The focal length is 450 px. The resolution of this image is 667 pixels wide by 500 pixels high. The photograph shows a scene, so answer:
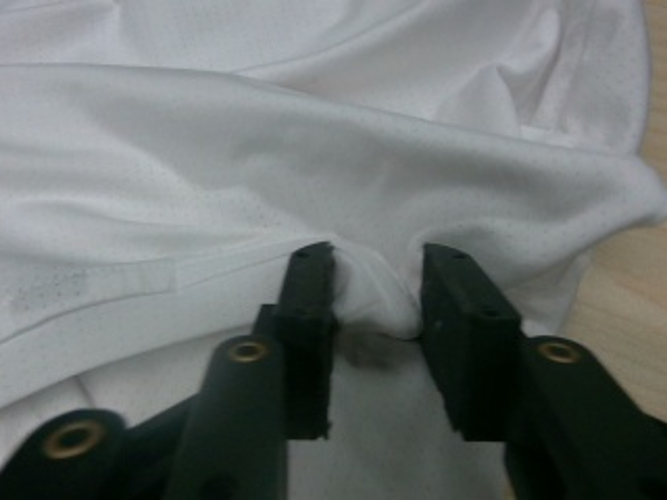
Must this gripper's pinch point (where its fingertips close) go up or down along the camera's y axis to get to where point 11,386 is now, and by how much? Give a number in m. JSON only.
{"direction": "down", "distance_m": 0.026}

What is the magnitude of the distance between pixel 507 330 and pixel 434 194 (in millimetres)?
64

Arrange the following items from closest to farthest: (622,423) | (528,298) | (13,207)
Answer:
(622,423) < (528,298) < (13,207)

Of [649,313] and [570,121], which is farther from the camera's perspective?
[570,121]

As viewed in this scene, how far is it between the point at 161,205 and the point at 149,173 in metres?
0.014

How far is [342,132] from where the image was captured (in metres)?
0.132

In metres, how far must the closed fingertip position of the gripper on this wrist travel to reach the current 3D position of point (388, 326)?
0.014

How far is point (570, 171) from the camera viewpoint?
11.6cm

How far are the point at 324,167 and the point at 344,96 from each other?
0.136 feet

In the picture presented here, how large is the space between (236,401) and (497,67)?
0.147 metres

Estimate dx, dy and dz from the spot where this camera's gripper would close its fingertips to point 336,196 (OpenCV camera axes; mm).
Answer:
(-9, -23, 26)

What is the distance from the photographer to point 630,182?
11.3cm

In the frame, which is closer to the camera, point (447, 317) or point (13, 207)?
point (447, 317)

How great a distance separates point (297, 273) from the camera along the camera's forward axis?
0.091 m

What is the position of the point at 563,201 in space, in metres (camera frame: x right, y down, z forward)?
(0.060, -0.013, 0.117)

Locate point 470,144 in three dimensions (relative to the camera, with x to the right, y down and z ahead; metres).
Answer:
(0.036, -0.028, 0.120)

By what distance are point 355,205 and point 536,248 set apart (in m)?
0.053

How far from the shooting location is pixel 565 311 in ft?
0.355

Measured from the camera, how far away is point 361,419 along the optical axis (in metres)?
0.098

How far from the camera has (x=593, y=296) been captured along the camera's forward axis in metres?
0.118

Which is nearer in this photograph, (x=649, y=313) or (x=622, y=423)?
(x=622, y=423)

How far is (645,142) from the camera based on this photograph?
0.139 m

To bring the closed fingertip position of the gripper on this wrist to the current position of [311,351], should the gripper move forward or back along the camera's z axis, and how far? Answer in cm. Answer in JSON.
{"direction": "back", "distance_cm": 3.7}

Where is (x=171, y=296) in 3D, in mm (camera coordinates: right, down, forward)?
(-42, 12, 117)

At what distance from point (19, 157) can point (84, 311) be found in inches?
2.89

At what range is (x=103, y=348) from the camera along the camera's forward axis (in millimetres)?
110

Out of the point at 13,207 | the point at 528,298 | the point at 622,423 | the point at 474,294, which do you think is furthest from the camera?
the point at 13,207
